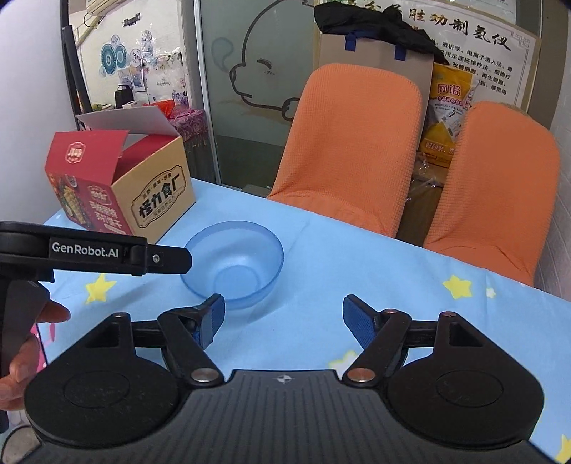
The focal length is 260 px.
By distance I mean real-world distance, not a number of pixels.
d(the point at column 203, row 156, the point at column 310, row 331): 1648 millimeters.
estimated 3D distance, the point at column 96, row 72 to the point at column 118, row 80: 463 millimeters.
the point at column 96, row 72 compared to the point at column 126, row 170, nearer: The point at column 126, row 170.
